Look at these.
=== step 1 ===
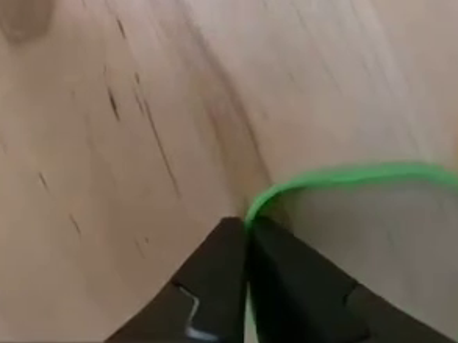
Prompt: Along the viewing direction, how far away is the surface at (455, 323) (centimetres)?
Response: Approximately 10.6 centimeters.

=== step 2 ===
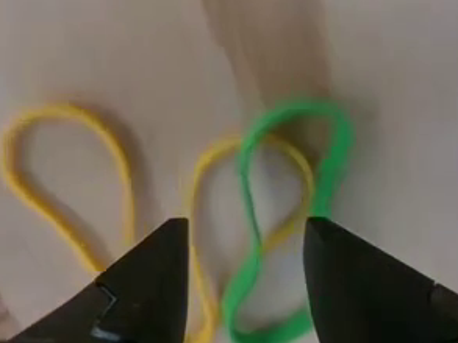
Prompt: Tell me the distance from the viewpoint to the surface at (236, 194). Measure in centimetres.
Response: Approximately 13.3 centimeters.

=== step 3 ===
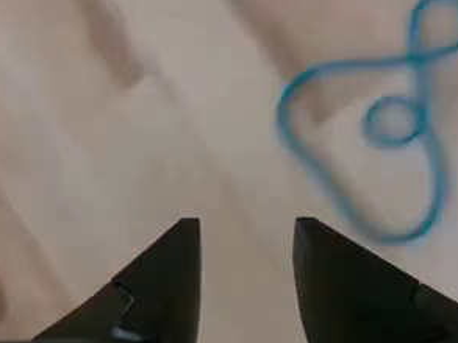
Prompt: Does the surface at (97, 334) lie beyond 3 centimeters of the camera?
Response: Yes.

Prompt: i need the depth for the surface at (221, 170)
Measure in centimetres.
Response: Approximately 20.7 centimeters.

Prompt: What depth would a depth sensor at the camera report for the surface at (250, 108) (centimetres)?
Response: Approximately 20.5 centimeters.

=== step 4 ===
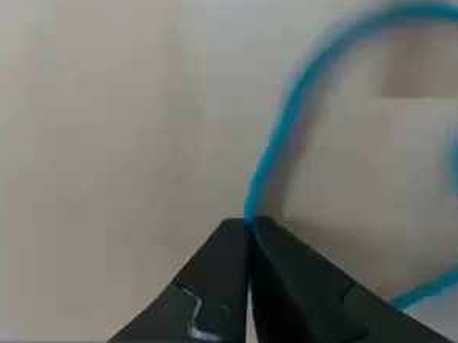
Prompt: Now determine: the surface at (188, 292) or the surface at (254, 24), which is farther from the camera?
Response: The surface at (254, 24).

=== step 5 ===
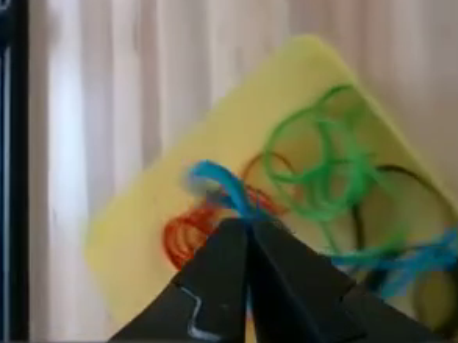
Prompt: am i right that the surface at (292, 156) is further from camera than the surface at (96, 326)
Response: No.

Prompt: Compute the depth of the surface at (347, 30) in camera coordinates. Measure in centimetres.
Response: Approximately 29.4 centimeters.

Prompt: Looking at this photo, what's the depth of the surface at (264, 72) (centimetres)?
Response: Approximately 31.8 centimeters.

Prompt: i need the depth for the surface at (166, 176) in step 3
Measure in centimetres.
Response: Approximately 20.9 centimeters.

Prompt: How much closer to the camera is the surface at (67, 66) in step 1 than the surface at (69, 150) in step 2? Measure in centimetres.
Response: 2.6 centimeters.

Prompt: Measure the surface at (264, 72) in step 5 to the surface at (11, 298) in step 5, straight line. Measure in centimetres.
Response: Approximately 27.2 centimeters.

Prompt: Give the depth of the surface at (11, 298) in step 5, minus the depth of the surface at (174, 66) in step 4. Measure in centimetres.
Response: 30.1 centimeters.

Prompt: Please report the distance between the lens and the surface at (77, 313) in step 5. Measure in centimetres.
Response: Approximately 38.9 centimeters.

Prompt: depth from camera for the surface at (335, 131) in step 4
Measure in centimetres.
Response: Approximately 10.3 centimeters.

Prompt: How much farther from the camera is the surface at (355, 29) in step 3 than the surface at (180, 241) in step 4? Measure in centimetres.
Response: 9.3 centimeters.

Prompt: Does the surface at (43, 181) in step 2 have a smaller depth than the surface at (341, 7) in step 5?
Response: Yes.

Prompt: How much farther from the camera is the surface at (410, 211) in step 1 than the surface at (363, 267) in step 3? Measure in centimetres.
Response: 2.1 centimeters.

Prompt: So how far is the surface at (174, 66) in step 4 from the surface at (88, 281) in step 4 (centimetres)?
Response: Approximately 5.0 centimeters.

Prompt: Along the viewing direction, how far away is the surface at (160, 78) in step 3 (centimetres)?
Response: Approximately 20.8 centimeters.

